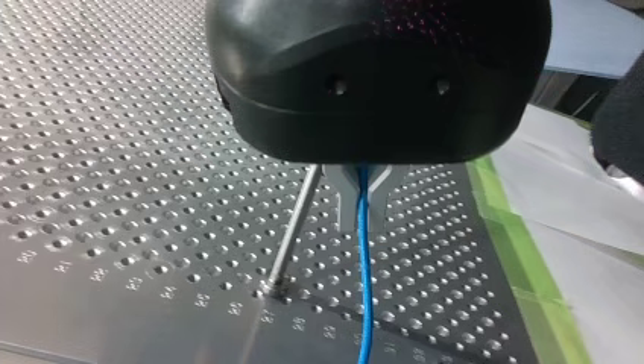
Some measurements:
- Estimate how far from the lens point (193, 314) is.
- It's about 10.5in away.
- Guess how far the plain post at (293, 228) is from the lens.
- Approximately 10.6in.
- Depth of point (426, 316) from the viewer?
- It's about 13.0in away.
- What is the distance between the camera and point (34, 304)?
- The depth is 9.5in.
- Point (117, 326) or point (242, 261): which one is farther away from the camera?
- Point (242, 261) is further away.
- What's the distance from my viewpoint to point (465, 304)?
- The camera is 13.7in from point (465, 304).
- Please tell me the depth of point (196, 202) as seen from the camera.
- Looks like 13.4in.
